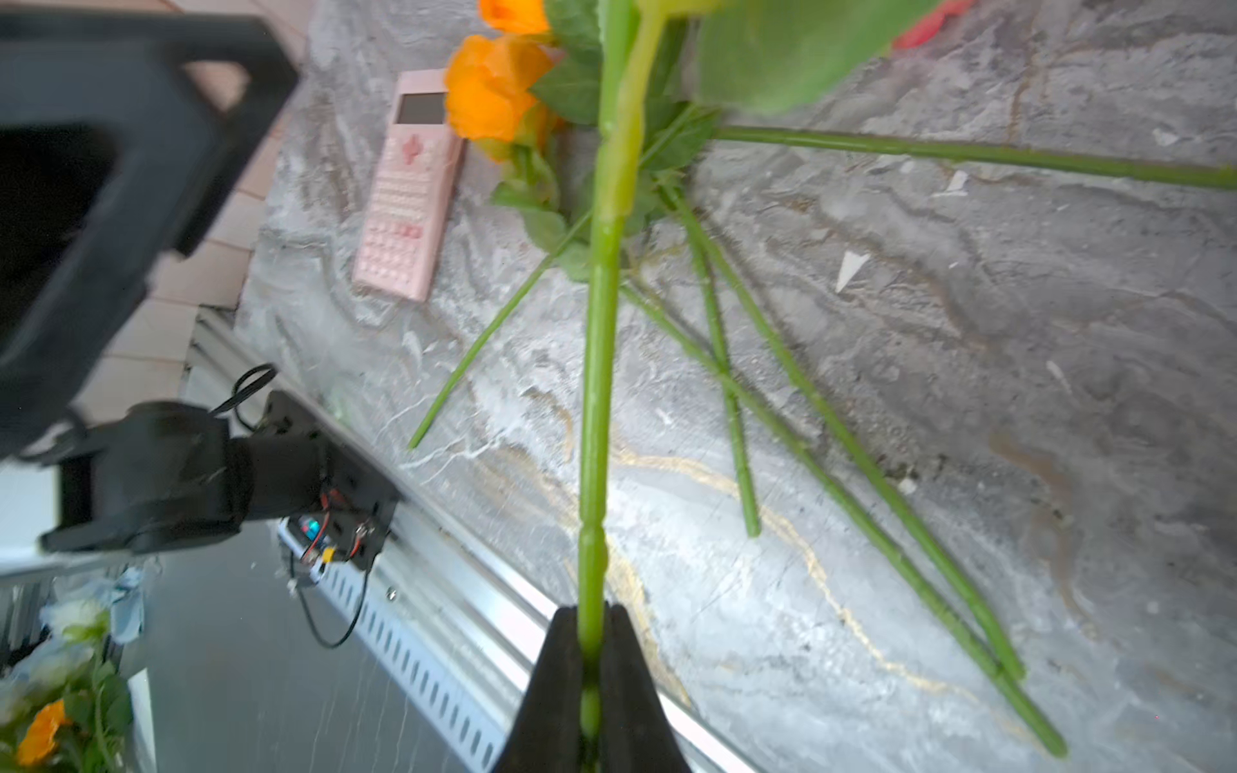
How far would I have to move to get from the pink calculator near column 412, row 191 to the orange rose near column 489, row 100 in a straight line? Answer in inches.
4.7 inches.

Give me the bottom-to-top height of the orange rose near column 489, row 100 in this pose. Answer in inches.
2.5 inches.

